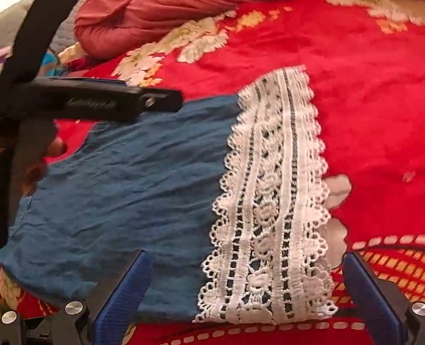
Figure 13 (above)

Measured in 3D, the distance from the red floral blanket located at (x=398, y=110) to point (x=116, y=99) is 19.5 cm.
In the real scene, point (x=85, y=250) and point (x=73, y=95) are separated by 12.6 cm, point to point.
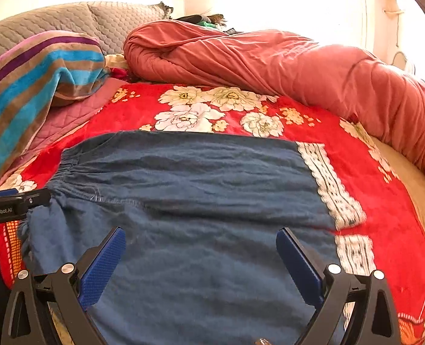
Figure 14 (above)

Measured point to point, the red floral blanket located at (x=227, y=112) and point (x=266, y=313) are 42.8 cm apart.
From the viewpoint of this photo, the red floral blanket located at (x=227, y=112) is 45.2 cm away.
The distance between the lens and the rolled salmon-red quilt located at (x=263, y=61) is 51.7 cm.
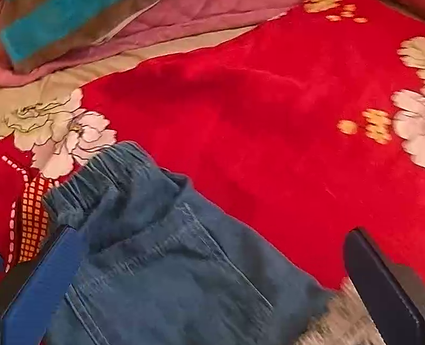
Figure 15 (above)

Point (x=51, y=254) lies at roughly 9.2 cm from the camera.
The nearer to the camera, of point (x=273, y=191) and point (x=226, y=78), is point (x=273, y=191).
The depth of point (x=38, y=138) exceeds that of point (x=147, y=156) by 8.0 cm.
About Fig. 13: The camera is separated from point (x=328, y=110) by 19.2 cm.
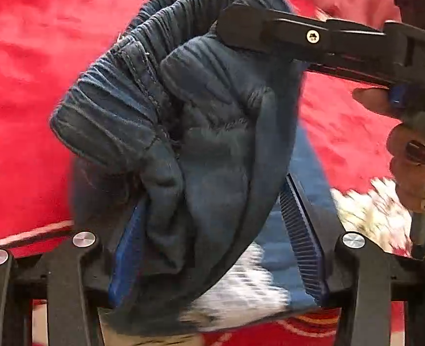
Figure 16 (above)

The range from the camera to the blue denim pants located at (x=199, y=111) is 11.2 cm.
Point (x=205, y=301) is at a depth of 15.5 cm.
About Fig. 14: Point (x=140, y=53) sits 61.1 cm from the camera.
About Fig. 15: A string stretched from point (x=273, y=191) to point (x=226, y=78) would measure 14.3 cm.
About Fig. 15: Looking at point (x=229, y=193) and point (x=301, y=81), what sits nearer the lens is point (x=229, y=193).
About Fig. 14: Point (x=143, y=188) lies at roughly 23.8 cm from the camera.
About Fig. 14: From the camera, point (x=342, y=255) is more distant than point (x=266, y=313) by 4.3 cm.
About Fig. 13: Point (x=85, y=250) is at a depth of 19.0 cm.
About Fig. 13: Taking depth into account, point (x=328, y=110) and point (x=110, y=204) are 20.2 cm apart.
